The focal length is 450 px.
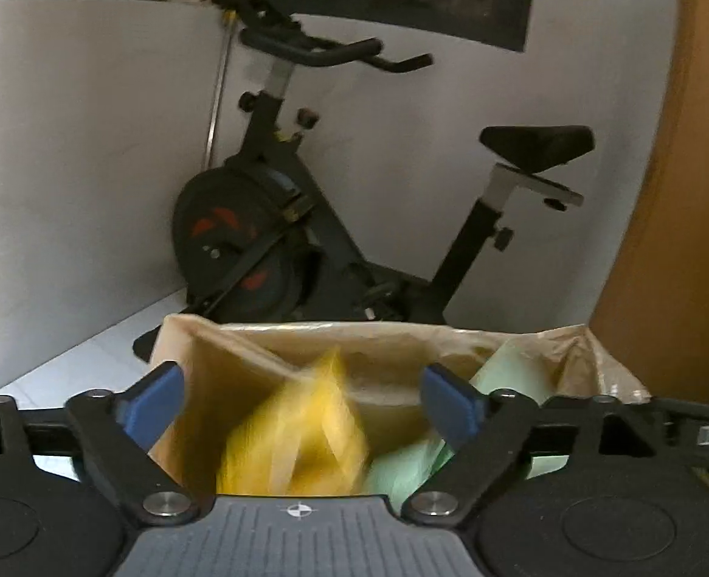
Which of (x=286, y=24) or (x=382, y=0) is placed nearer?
(x=286, y=24)

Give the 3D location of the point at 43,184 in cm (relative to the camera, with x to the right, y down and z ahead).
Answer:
(-74.0, -24.2, 88.5)

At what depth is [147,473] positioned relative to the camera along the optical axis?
6.5cm

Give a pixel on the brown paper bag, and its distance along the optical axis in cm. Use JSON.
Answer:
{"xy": [372, 338], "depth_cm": 27.0}

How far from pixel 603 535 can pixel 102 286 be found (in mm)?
1349

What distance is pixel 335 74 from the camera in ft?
3.88

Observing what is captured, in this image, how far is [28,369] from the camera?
39.51 inches

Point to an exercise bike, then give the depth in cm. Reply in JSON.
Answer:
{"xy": [311, 228], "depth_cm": 110.3}

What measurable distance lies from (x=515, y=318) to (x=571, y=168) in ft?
1.40

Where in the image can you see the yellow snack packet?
[293,435]

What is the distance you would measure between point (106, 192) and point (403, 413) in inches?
43.28

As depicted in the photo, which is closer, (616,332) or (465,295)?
(616,332)

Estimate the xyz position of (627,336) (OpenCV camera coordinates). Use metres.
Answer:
(0.389, 0.073, 0.559)

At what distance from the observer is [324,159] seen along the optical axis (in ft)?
4.24

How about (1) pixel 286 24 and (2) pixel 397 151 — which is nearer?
(1) pixel 286 24

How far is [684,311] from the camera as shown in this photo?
0.50 m

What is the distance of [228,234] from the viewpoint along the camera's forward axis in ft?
3.90

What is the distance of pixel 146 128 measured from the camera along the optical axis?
44.38 inches

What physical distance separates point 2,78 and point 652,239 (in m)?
1.22

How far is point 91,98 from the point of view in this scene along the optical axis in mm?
926
